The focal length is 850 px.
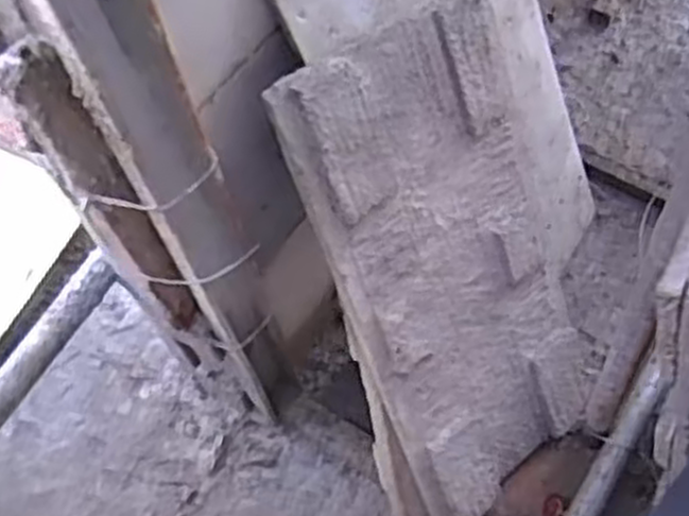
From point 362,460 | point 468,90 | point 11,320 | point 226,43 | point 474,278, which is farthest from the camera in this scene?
point 11,320

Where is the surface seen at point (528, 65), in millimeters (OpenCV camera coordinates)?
(288, -302, 1310)

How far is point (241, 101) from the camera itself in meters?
0.955

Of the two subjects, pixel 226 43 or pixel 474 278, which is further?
pixel 474 278

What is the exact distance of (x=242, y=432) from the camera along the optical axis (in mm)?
1466

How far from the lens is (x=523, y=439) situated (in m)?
1.343

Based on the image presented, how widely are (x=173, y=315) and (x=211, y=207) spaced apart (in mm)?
242

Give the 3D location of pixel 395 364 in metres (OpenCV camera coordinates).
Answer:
(0.069, 0.141, 1.127)

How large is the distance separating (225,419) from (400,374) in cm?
45.0

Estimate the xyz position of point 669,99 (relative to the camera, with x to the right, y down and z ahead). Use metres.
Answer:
(0.682, -0.333, 1.723)

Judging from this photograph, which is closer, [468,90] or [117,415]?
[468,90]

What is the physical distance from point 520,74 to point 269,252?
484 millimetres

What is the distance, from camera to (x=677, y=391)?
86.3 centimetres

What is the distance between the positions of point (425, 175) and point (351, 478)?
0.570m

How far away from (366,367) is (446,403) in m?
0.143

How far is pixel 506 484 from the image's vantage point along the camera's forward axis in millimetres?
1338

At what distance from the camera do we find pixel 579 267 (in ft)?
5.074

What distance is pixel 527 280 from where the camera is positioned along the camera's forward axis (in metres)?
1.253

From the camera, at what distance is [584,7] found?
1833 millimetres

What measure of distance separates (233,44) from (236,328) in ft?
1.346

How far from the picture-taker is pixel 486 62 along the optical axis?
1.080 metres

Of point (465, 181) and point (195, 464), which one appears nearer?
point (465, 181)

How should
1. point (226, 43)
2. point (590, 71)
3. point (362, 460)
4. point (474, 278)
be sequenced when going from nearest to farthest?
1. point (226, 43)
2. point (474, 278)
3. point (362, 460)
4. point (590, 71)
